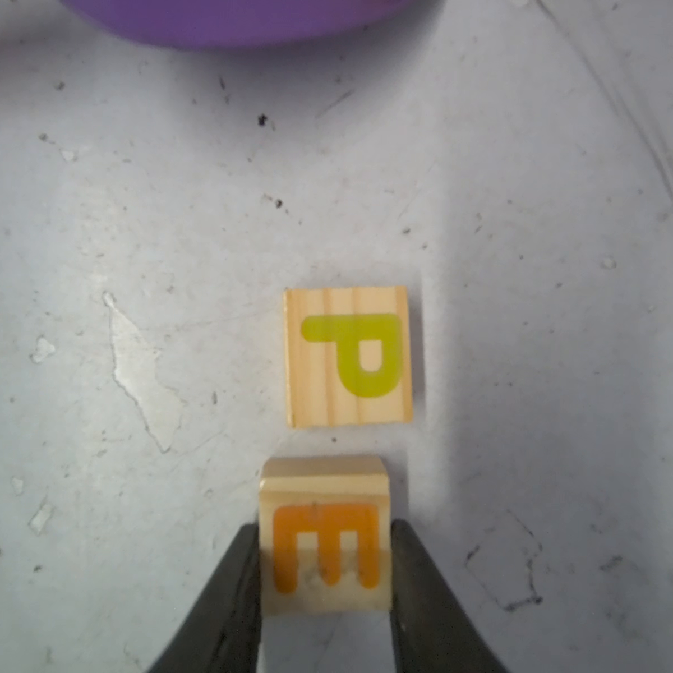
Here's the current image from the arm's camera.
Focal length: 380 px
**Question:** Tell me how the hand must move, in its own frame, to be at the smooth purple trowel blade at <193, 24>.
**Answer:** Left 1.0 inches; up 4.1 inches; forward 0.9 inches.

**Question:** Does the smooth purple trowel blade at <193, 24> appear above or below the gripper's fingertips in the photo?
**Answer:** Above.

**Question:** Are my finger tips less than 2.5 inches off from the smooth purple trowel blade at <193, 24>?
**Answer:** No.

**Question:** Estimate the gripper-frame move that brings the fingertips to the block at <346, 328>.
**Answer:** Right 0.2 inches; up 1.9 inches; forward 0.6 inches.

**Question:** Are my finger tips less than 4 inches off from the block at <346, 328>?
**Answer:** Yes.

